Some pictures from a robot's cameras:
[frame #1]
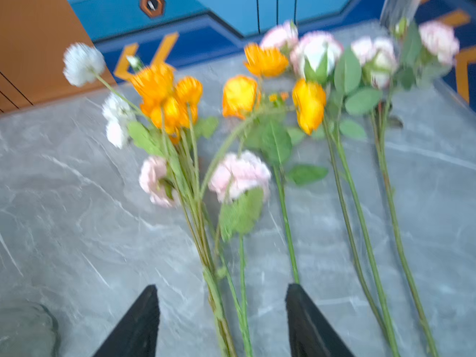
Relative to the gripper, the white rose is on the right.
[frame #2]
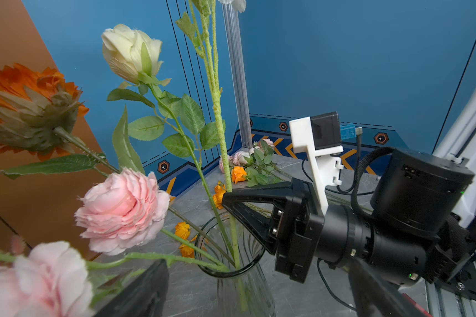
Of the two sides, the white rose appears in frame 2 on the left.
